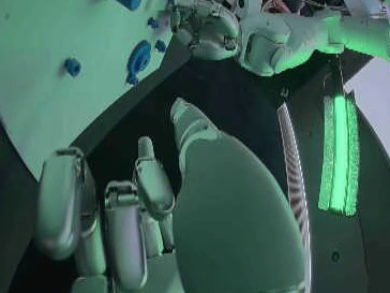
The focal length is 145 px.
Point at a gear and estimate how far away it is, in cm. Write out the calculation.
Position in the image: (137, 57)
Edge pixels: (127, 82), (147, 42)
Span in the image = √((147 − 127)² + (82 − 42)²) = 45 px
Actual span ≈ 7.8 cm
Depth = focal length × actual span / span in the image = 145 × 7.8 / 45 = 25.1 cm
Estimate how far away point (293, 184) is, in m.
1.390
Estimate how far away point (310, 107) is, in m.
1.616
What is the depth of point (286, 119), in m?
1.967
